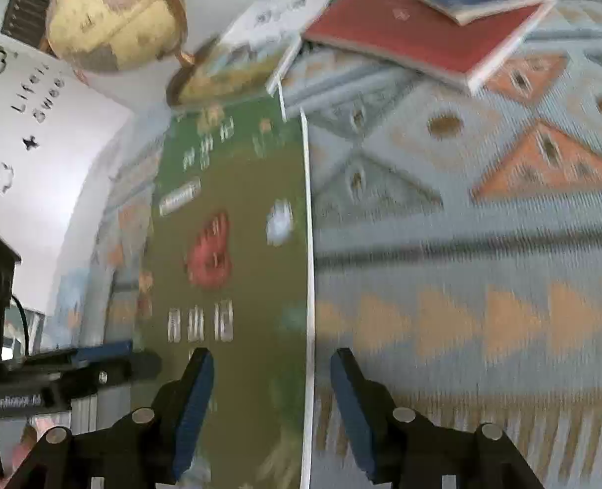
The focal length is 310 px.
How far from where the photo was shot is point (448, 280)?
0.110 m

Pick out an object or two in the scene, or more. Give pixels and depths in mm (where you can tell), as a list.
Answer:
- red book [405,32]: 163 mm
- olive book [235,249]: 188 mm
- white picture book [266,21]: 296 mm
- globe [113,12]

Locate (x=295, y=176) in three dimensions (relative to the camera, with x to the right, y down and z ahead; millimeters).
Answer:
(-3, -41, 180)

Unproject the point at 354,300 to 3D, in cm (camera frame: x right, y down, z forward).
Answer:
(2.4, 2.4, 13.0)

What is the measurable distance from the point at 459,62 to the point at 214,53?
31.0 cm

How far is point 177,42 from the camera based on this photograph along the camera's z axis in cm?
31.0

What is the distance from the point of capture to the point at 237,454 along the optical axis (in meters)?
0.131

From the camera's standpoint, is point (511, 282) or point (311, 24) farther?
point (311, 24)

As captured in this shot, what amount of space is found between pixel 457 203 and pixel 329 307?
0.243 feet

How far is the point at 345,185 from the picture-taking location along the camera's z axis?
0.156 meters

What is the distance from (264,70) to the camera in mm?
249

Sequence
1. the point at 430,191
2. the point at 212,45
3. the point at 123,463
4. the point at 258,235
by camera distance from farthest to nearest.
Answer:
1. the point at 212,45
2. the point at 258,235
3. the point at 430,191
4. the point at 123,463

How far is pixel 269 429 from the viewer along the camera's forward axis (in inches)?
5.04

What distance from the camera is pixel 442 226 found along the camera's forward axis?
0.390ft

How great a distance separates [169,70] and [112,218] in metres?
0.317

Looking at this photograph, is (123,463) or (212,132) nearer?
(123,463)

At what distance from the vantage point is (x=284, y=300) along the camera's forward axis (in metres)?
0.152

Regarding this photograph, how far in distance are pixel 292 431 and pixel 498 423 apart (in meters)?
0.091
